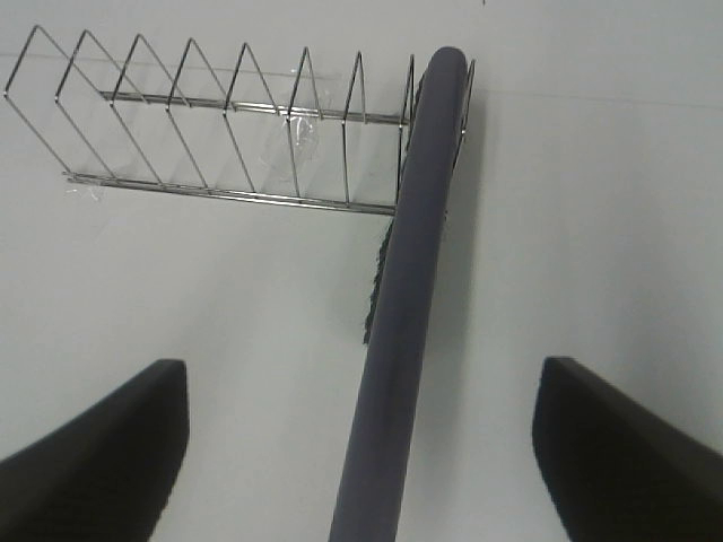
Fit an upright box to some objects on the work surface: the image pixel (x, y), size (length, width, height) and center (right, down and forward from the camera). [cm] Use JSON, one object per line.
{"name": "metal wire rack", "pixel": [249, 89], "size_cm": [34.2, 14.7, 6.0], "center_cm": [-13.0, -13.8, 44.2]}

